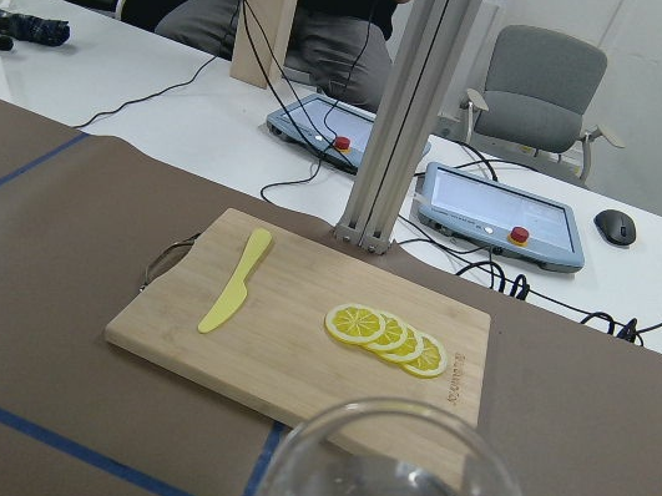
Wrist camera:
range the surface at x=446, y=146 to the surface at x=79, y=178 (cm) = 85
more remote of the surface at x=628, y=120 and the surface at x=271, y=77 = surface at x=628, y=120
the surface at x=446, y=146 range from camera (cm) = 131
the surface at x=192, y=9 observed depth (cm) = 149
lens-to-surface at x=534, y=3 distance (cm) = 225
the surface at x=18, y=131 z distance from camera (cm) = 73
